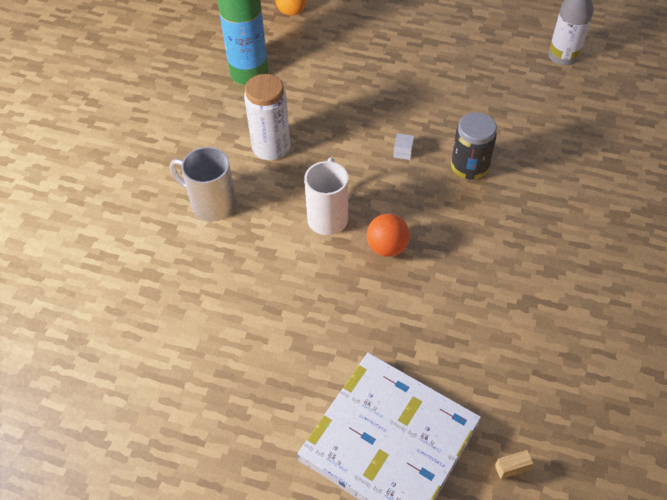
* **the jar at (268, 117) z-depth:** 1.30 m
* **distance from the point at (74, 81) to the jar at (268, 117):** 0.46 m
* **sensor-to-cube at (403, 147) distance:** 1.37 m
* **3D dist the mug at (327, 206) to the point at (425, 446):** 0.40 m
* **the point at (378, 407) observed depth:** 1.09 m
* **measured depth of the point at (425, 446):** 1.06 m
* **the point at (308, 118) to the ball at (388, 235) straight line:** 0.35 m
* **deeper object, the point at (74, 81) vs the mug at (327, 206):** The point at (74, 81)
